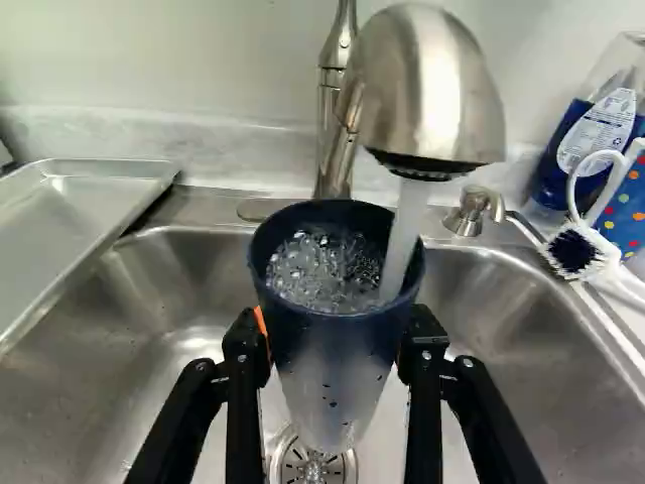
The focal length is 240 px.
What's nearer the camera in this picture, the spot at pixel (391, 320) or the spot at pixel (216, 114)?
the spot at pixel (391, 320)

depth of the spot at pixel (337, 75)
about 22.8 cm

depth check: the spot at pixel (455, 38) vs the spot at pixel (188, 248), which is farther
the spot at pixel (188, 248)

